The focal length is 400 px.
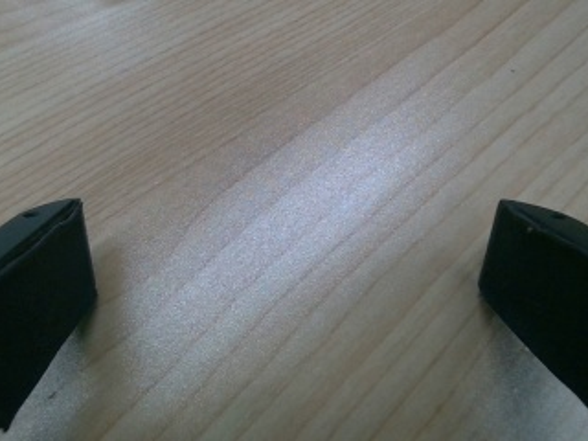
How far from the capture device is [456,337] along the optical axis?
9.6 centimetres

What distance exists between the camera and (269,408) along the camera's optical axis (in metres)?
0.09

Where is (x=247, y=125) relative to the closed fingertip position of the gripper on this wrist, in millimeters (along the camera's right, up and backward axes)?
(-14, 29, -1)

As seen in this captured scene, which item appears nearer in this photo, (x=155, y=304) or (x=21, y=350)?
(x=21, y=350)

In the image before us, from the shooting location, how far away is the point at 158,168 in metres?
0.11

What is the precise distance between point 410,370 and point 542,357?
26 mm

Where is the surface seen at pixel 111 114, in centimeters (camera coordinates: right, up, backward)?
(-5.3, 3.1, -11.1)

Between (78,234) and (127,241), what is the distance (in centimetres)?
2.3

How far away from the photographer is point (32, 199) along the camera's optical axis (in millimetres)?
99

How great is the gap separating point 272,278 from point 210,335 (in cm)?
2.0

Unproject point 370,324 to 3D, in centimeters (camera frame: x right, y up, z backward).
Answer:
(1.8, -2.4, -9.5)

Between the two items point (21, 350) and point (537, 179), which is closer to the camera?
point (21, 350)

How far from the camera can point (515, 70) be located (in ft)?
0.43

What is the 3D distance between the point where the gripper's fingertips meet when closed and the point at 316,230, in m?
0.01

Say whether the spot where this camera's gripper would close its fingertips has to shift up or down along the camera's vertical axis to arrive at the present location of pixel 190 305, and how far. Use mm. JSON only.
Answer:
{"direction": "down", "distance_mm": 18}

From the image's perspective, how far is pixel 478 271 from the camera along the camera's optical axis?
103 mm

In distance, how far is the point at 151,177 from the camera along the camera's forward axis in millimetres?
104

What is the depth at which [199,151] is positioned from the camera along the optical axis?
4.28 inches

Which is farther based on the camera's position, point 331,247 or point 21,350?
point 331,247

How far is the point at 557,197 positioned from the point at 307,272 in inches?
2.82

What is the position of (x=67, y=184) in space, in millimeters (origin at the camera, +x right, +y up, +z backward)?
(-60, 10, -101)

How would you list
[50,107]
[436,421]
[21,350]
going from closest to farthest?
[21,350] < [436,421] < [50,107]

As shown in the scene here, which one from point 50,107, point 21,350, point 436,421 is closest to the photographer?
point 21,350

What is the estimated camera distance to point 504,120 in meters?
0.12

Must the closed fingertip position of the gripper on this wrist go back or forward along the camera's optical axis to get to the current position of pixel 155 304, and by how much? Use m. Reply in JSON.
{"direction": "back", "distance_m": 0.020}

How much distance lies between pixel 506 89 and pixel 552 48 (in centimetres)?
2.5

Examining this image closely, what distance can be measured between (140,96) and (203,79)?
0.75 inches
